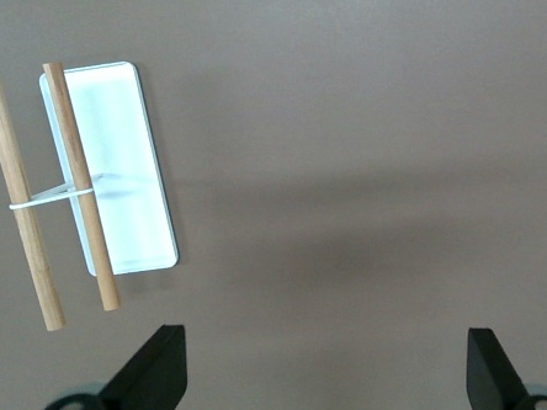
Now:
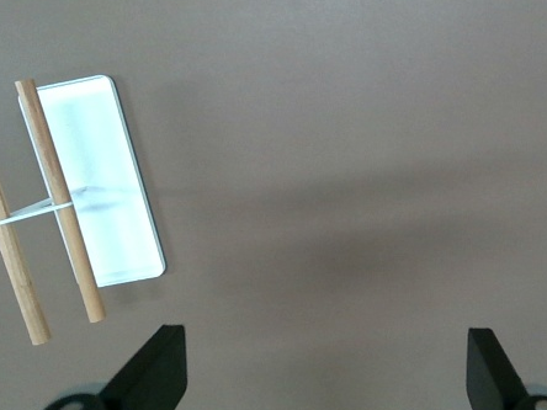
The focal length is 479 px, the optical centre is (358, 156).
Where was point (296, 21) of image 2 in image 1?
[324, 18]
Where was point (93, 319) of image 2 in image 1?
[107, 307]
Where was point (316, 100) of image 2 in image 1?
[339, 97]
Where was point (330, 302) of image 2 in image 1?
[342, 300]
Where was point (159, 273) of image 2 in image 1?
[172, 264]
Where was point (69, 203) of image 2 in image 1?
[90, 189]
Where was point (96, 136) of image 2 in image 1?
[116, 122]
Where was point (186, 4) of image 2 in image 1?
out of view
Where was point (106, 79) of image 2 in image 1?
[129, 66]
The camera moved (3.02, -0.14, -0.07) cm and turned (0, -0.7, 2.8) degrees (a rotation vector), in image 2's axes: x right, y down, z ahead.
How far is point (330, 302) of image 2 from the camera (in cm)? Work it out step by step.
In image 1: (342, 300)
Lens distortion: small
With the camera's turn undone = (342, 300) rotated by (0, 0.7, -2.8) degrees = (355, 300)
Shift in x = 355 - 330 = 25 px
Pixels from centre = 355 - 358 = -3 px
Depth = (focal length * move right - pixels from centre * move ahead) / shift = (479 * 3.02 - (-3) * (-0.07)) / 25 = (1446.58 - 0.21) / 25 = 1446.37 / 25 = 57.9 cm
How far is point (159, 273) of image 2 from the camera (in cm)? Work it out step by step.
In image 1: (172, 264)
Lens distortion: small
With the camera's turn undone = (172, 264) rotated by (0, 0.7, -2.8) degrees = (184, 272)
Shift in x = 184 - 159 = 25 px
Pixels from centre = 184 - 358 = -174 px
Depth = (focal length * move right - pixels from centre * move ahead) / shift = (479 * 3.02 - (-174) * (-0.07)) / 25 = (1446.58 - 12.18) / 25 = 1434.4 / 25 = 57.4 cm
